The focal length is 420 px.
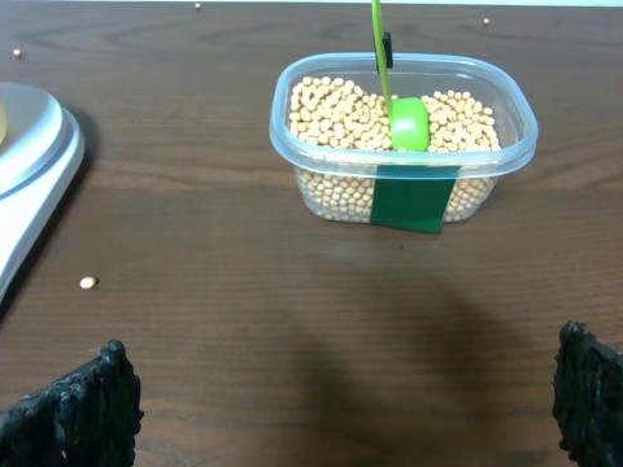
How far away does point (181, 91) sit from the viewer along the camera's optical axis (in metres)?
0.404

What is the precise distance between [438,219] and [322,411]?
0.140 m

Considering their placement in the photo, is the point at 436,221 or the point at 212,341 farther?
the point at 436,221

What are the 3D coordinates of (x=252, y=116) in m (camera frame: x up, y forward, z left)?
(0.104, 0.376, 0.052)

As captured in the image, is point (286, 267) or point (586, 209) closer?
point (286, 267)

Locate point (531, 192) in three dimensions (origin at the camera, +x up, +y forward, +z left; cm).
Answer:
(3.1, 30.6, -16.6)

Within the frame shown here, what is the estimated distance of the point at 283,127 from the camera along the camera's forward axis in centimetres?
24.0

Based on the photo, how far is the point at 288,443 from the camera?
20.1 cm

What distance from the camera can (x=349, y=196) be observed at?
0.255m

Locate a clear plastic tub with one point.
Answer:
(515, 143)

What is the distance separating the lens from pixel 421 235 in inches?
11.13

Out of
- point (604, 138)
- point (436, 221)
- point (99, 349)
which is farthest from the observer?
point (604, 138)

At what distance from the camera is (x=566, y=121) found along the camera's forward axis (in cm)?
36.4

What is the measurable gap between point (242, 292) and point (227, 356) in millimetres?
40

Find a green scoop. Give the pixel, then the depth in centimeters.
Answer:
(408, 123), 27.5 centimeters

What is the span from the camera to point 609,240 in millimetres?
275

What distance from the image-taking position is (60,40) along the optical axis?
1.555 ft

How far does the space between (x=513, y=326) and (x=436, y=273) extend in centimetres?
5.4

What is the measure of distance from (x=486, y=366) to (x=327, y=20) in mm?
438
